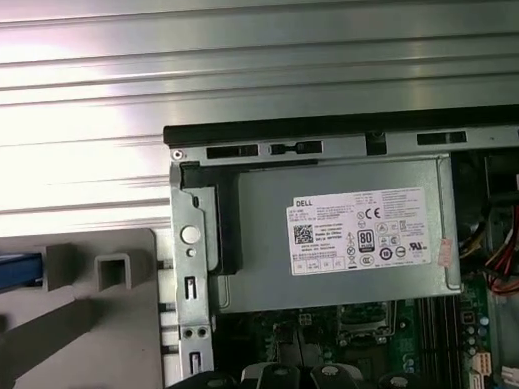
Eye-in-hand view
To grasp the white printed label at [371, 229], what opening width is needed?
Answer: Approx. 4.1 cm
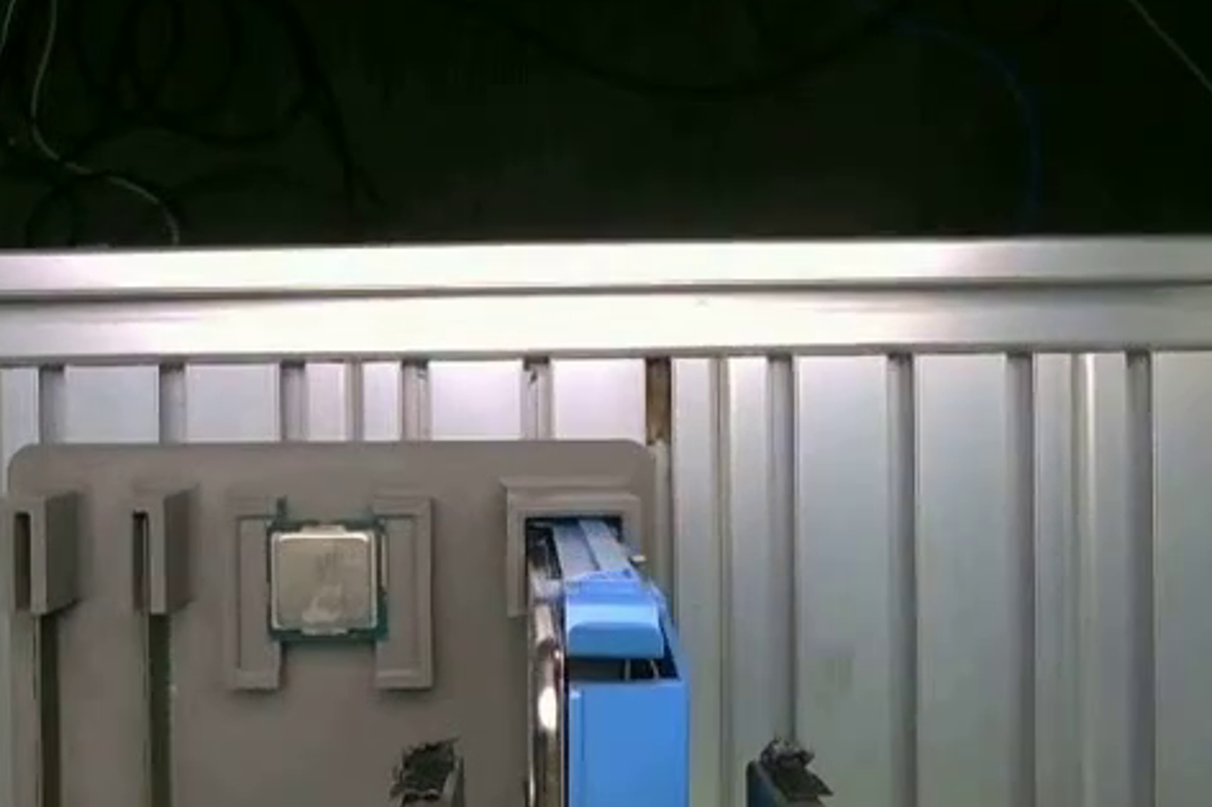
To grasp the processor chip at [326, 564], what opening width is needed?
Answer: Approx. 3.3 cm
